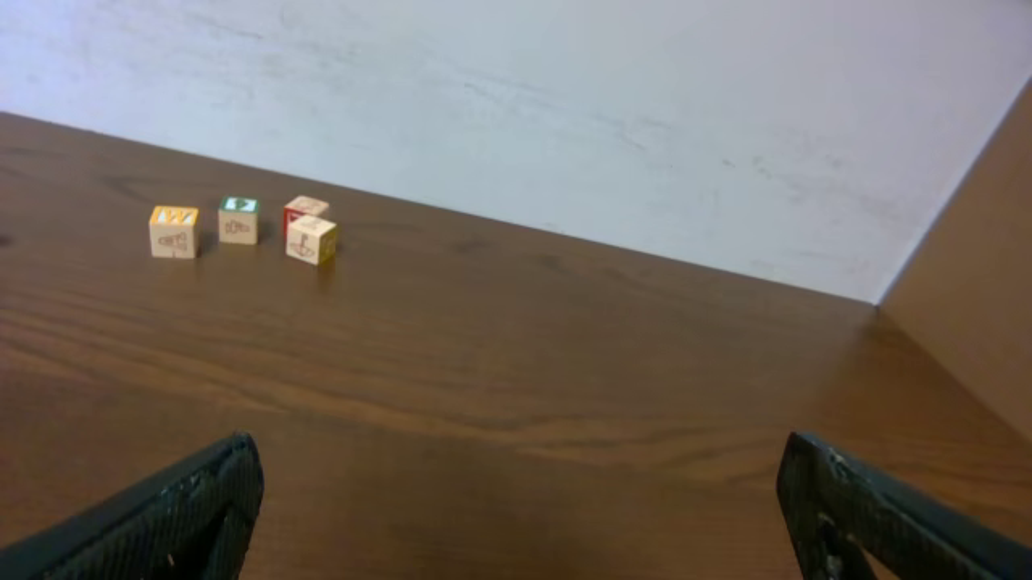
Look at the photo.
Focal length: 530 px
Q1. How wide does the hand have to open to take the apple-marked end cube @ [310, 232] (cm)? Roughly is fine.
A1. 4 centimeters, roughly.

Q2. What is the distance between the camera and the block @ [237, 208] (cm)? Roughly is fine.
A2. It's roughly 44 centimeters from the lens.

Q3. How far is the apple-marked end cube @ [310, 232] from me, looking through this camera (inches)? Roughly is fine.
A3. 17 inches or so.

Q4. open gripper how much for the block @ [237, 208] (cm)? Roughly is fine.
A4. 3 centimeters or so.

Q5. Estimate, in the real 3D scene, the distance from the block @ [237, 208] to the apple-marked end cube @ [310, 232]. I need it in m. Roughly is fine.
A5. Somewhere around 0.06 meters.

